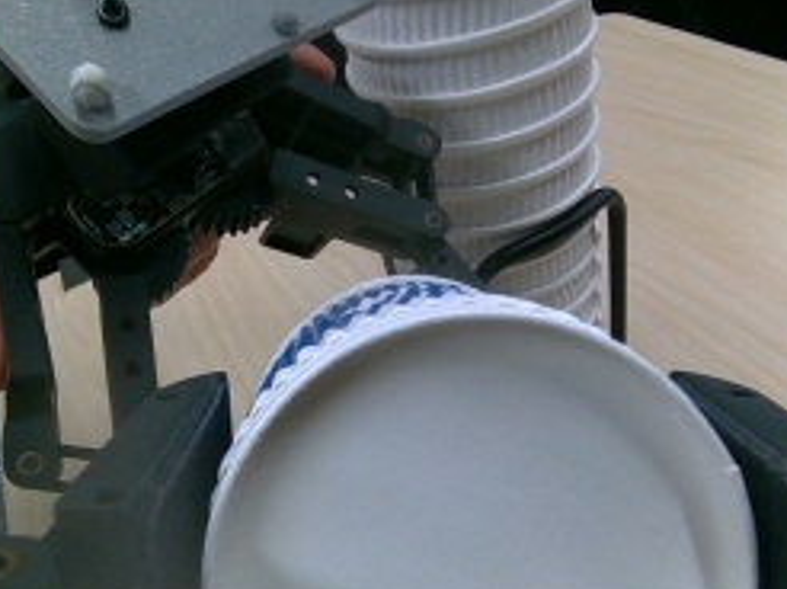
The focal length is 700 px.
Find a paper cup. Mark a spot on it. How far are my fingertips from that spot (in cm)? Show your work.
Where the fingertips would meet: pixel (437, 430), depth ≈ 11.2 cm
Paper cup: pixel (481, 552), depth ≈ 7.9 cm
Ahead = object depth - fingertip depth = 7.9 - 11.2 = -3.3 cm
Right of the fingertips ≈ 0.2 cm
Down from the fingertips ≈ 1.1 cm
Straight-line distance = √(ahead² + right² + down²) = √((-3.3)² + 0.2² + 1.1²) = 3.5 cm
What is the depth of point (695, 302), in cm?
36.2
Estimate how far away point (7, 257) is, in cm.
15.0
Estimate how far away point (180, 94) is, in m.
0.133
